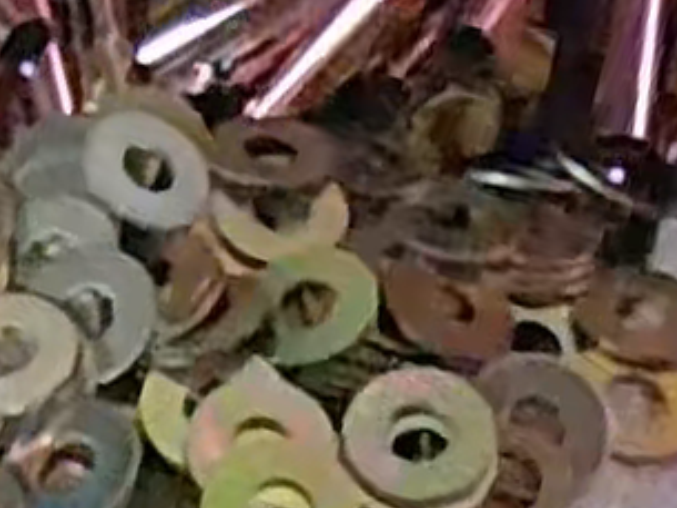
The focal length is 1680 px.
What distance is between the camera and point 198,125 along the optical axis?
0.315 metres

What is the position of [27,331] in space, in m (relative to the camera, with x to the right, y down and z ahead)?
(-0.053, 0.013, 0.281)

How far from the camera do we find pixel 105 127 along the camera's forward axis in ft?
1.000

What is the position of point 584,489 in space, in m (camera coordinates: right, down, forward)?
(0.041, 0.039, 0.280)

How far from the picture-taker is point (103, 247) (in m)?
0.293

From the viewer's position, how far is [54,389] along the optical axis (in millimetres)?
276

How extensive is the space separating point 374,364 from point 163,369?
36mm

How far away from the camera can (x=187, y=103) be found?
321mm

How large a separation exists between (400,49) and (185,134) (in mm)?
45

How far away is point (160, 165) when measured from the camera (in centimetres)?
30.5

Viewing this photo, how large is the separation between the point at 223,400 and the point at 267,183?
50 millimetres

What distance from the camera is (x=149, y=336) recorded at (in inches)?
11.14

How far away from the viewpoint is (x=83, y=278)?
0.945ft

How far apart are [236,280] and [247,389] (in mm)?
22

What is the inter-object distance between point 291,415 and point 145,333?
29mm

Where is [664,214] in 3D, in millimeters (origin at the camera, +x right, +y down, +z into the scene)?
(63, -8, 329)

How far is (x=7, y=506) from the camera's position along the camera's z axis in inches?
10.30
